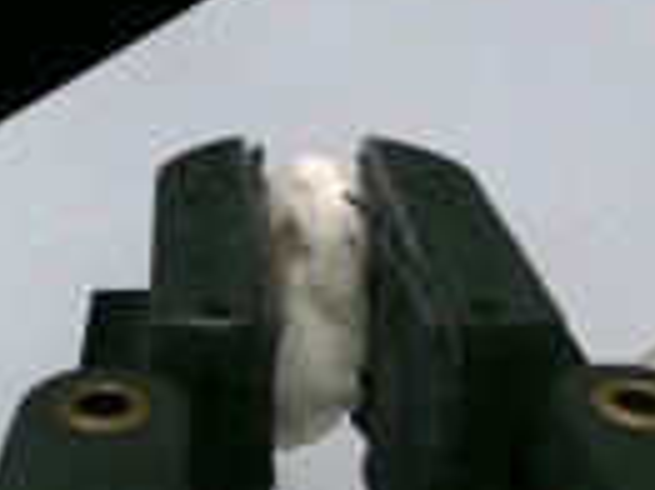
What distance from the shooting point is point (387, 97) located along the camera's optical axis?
0.41m

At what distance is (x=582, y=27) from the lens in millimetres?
397

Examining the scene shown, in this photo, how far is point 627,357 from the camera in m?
0.28

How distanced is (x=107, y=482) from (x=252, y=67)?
1.343 ft

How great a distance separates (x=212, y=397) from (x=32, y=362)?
30.2cm

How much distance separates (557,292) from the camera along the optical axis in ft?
1.02

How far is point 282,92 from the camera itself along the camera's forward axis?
437 mm

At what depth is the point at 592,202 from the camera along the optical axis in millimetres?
330

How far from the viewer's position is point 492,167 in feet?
1.17

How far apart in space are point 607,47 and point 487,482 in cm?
32.6

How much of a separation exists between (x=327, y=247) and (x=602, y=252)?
22.5cm

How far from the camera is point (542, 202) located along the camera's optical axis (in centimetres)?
33.8

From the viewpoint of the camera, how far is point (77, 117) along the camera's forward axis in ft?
1.59

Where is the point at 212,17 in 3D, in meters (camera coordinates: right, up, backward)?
(-0.056, 0.109, -0.510)

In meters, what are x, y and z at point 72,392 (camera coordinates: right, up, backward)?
(-0.017, -0.010, -0.070)

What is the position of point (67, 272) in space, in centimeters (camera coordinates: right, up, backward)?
(-9.7, -1.0, -39.6)

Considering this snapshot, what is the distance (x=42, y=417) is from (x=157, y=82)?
427 mm

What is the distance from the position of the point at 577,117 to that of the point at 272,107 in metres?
0.12
